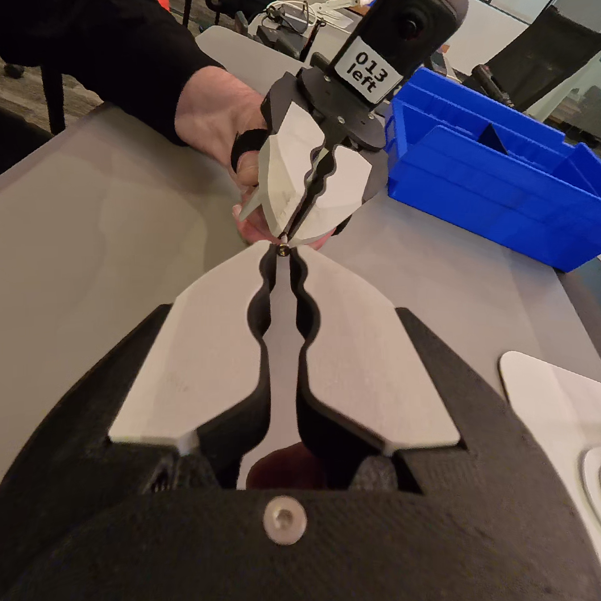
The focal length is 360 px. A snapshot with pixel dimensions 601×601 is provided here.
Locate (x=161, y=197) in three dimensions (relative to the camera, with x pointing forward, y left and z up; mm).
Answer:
(297, 121, 91)

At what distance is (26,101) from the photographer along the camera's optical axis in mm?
1385

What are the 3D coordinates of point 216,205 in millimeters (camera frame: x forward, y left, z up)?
(318, 78, 89)

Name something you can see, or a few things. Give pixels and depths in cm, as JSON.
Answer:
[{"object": "white board", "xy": [551, 406], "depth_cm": 32.2}]

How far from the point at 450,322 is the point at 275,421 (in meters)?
0.200

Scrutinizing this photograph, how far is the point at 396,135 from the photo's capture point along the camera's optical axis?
43.3cm

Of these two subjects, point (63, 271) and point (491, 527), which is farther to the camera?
point (63, 271)

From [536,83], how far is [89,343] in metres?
1.340

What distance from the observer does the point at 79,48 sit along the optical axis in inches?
11.85

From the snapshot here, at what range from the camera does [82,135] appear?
1.003 ft

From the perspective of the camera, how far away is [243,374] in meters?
0.078

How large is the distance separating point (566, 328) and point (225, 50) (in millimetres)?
606

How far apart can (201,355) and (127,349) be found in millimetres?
17

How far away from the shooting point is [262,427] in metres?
0.080

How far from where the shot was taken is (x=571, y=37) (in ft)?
3.312

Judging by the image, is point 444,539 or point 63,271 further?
point 63,271

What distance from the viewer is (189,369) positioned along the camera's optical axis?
78 millimetres

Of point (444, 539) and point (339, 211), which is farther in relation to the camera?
point (339, 211)
